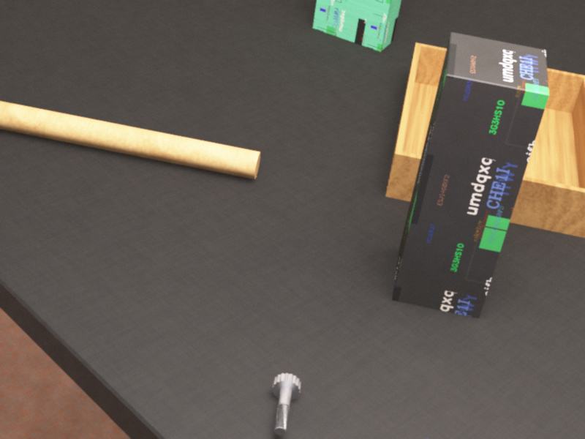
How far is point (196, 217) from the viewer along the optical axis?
842 millimetres

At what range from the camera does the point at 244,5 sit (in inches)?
47.12

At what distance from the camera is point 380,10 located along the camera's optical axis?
1.11 m

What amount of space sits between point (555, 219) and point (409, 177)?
0.14 metres

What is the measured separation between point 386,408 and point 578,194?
0.970ft

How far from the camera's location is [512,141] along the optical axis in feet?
2.26

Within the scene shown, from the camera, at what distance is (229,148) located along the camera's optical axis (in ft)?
2.92

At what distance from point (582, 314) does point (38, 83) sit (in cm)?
56.1

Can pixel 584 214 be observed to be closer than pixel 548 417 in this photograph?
No

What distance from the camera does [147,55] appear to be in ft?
3.49

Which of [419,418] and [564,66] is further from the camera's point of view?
[564,66]

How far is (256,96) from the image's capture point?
102.1 cm

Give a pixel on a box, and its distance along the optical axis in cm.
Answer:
[470,172], 70.8 cm

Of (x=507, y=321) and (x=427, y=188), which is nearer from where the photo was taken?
(x=427, y=188)

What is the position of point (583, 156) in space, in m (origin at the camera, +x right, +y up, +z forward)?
(0.281, 0.061, 0.964)

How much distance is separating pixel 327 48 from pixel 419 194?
1.460 ft

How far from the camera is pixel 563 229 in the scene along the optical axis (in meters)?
0.89

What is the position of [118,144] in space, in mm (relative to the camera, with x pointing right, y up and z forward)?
(-155, 67, 890)
